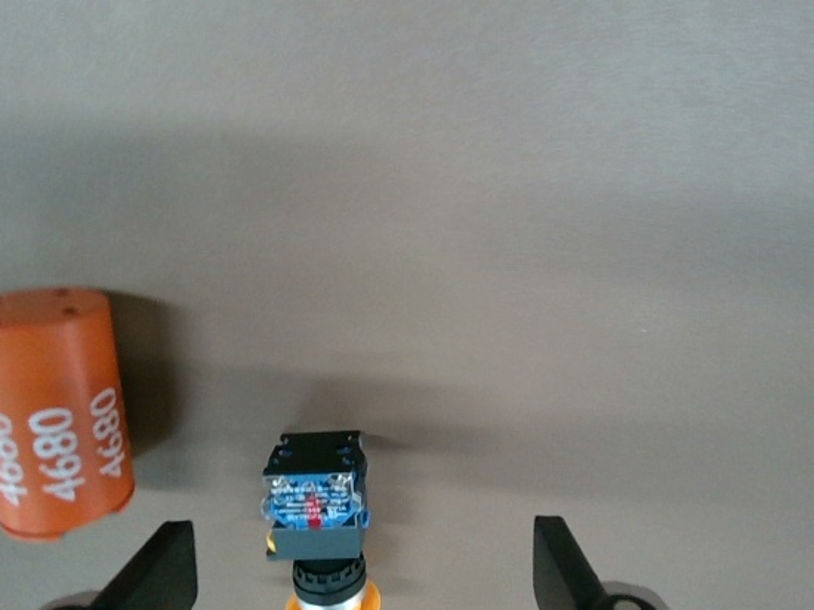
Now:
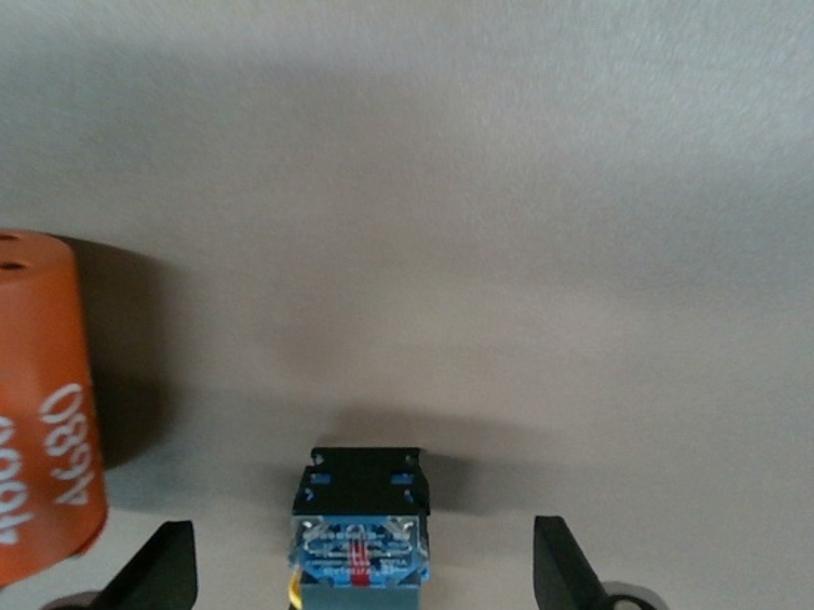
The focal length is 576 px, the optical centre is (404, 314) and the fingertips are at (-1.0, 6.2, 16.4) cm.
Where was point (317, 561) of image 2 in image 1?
[282, 510]
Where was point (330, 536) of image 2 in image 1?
[291, 491]
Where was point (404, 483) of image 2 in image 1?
[344, 453]
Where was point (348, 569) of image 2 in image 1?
[305, 515]
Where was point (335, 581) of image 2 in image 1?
[297, 525]
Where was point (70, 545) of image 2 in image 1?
[110, 504]
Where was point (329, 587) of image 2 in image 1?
[293, 530]
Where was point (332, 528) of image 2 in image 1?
[291, 484]
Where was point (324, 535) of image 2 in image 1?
[286, 490]
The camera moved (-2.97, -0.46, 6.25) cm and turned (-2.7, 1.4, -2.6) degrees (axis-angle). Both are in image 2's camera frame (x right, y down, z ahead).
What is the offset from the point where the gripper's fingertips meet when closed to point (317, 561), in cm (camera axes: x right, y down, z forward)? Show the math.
Same point in image 1: (282, 510)
Lens distortion: small
Without the rotation = (282, 510) rotated by (2.7, -1.4, 2.6) degrees = (261, 475)
Parallax in y = 475 - 561 = -86 px
Pixels from centre = 475 - 314 = 161 px
Depth = (focal length · move down - pixels from centre · move ahead) / parallax = (576 · (-0.46) - 161 · 6.25) / (-86) = (-264.96 - 1006.25) / (-86) = -1271.21 / (-86) = 14.8 cm
Right of the camera = (x - centre x) · depth / focal length = (317 - 404) · 14.8 / 576 = -2.2 cm
Down from the camera = (y - centre y) · depth / focal length = (561 - 314) · 14.8 / 576 = 6.3 cm
Offset = (right, down, depth) - fingertips = (-2.2, 6.3, 14.8) - (-1.0, 6.2, 16.4) = (-1.2, 0.1, -1.6) cm
Would closing now pinch that exact spot? yes
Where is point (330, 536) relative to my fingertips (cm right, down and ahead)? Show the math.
Same point in image 1: (291, 491)
Lens distortion: small
Without the rotation = (291, 491) rotated by (2.7, -1.4, 2.6) degrees = (271, 457)
Parallax in y = 457 - 536 = -79 px
Pixels from centre = 457 - 314 = 143 px
Depth = (focal length · move down - pixels from centre · move ahead) / parallax = (576 · (-0.46) - 143 · 6.25) / (-79) = (-264.96 - 893.75) / (-79) = -1158.71 / (-79) = 14.7 cm
Right of the camera = (x - centre x) · depth / focal length = (330 - 404) · 14.7 / 576 = -1.9 cm
Down from the camera = (y - centre y) · depth / focal length = (536 - 314) · 14.7 / 576 = 5.7 cm
Offset = (right, down, depth) - fingertips = (-1.9, 5.7, 14.7) - (-1.0, 6.2, 16.4) = (-0.9, -0.5, -1.7) cm
Would closing now pinch that exact spot? yes
